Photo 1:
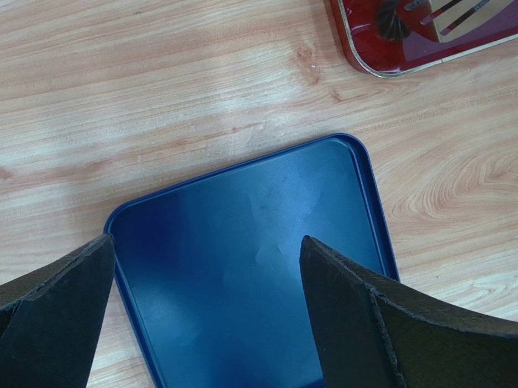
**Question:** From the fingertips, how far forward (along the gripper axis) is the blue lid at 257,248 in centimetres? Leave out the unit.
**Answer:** 5.5

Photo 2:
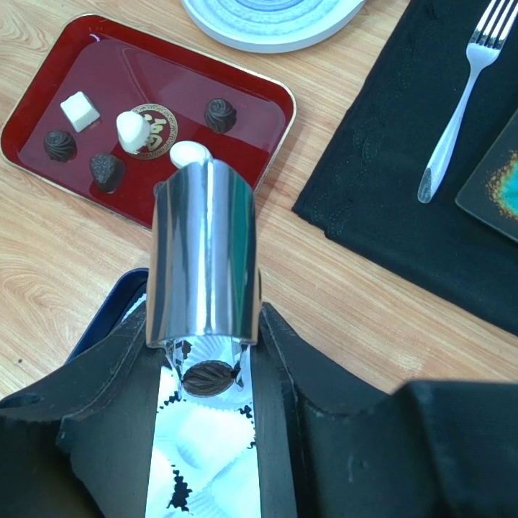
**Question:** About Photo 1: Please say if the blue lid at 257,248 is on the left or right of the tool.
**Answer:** right

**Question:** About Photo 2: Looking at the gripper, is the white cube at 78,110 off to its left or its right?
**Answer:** left

